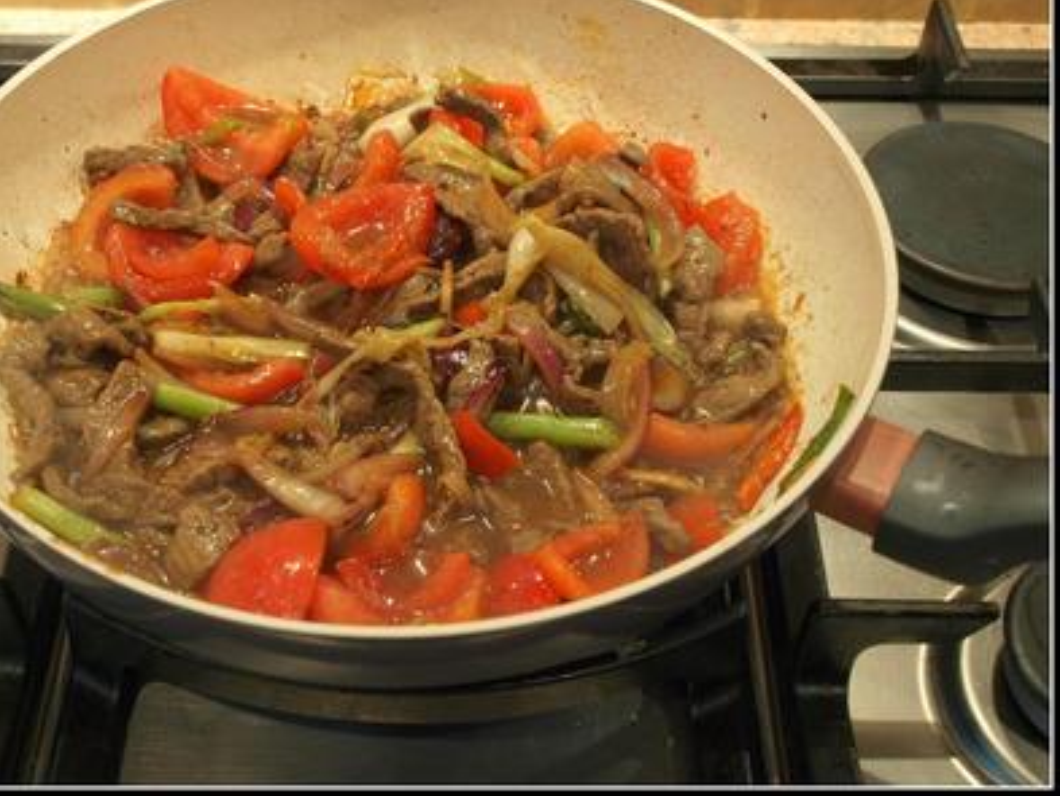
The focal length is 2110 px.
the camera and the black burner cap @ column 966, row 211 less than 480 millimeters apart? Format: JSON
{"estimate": false}
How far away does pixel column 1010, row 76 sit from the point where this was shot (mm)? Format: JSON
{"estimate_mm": 681}
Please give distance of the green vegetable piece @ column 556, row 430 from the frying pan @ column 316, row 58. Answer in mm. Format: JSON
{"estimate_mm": 159}
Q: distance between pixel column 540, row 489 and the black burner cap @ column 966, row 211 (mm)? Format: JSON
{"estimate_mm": 179}
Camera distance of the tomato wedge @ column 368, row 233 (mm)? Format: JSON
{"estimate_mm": 592}
